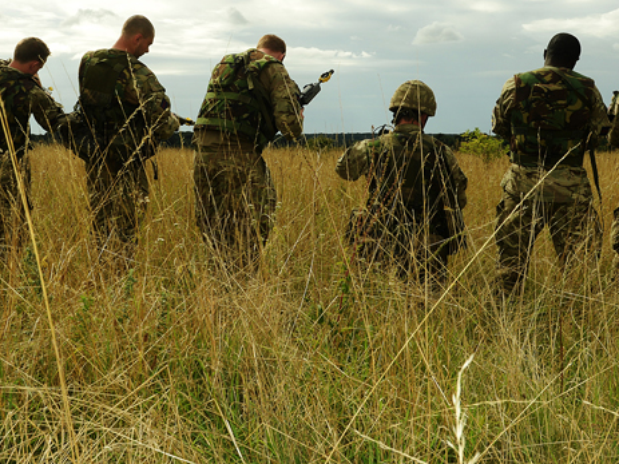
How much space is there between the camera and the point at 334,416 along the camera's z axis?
2.19 metres

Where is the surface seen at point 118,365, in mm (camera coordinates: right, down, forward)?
(-667, 463, 2439)

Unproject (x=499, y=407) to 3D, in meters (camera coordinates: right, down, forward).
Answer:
(0.60, 0.55, 2.31)

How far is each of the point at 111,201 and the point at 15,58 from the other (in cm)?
133

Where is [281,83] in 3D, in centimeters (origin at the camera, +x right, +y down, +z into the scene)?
(-18, -95, 444)

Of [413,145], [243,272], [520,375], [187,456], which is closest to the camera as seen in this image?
[187,456]

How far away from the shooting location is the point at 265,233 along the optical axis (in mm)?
4461

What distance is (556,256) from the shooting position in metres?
4.64

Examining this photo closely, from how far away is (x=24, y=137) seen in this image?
440cm

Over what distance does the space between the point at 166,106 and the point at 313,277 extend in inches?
68.8

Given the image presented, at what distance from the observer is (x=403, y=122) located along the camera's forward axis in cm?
402

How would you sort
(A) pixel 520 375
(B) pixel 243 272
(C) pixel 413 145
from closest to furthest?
(A) pixel 520 375 → (B) pixel 243 272 → (C) pixel 413 145

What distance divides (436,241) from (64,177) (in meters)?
2.83

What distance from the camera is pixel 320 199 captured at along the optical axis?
5.34 metres

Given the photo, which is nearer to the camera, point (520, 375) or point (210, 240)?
point (520, 375)

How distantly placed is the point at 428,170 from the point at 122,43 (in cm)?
229

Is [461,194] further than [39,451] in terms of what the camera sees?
Yes

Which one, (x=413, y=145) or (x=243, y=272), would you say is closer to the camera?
(x=243, y=272)

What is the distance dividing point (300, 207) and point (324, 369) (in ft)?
9.12

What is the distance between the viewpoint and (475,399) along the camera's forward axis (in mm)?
2440

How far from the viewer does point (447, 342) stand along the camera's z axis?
280 centimetres

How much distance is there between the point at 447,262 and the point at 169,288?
1763mm

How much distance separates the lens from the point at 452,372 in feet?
8.39
